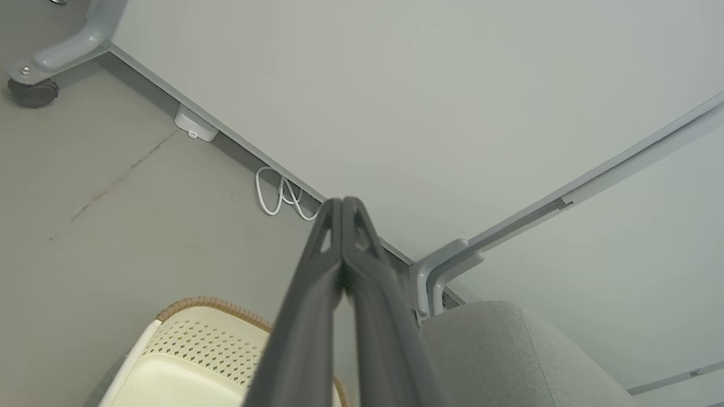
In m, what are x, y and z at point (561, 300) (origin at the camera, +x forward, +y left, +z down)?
(1.090, -0.640, 0.313)

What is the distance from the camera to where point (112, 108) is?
629 millimetres

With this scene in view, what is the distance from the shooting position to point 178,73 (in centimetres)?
65.4

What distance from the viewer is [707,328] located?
1142 mm

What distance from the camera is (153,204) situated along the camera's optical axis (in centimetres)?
58.8

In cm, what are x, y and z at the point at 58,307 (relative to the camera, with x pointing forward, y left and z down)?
(41.6, 39.8, 13.7)

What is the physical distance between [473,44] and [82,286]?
0.743 meters

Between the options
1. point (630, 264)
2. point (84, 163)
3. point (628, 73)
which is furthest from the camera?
point (630, 264)

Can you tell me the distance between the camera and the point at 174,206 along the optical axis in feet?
2.023

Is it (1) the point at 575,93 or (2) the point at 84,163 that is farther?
(1) the point at 575,93

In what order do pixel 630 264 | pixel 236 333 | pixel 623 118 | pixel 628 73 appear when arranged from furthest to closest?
pixel 630 264, pixel 623 118, pixel 628 73, pixel 236 333

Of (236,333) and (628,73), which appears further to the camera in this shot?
(628,73)

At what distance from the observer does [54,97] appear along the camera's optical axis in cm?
53.1

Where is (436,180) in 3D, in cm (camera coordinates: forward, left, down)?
(80.6, -18.1, -5.6)

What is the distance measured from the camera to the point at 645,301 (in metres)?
1.068

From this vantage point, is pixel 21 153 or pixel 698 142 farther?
pixel 698 142

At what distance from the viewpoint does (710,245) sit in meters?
0.896

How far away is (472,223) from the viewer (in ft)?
2.935

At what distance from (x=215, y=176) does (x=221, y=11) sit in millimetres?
337

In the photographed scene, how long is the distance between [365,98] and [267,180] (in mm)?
340

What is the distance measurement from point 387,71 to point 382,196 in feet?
1.029

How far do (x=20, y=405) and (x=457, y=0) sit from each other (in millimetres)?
823

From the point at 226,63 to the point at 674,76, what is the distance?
2.877 ft
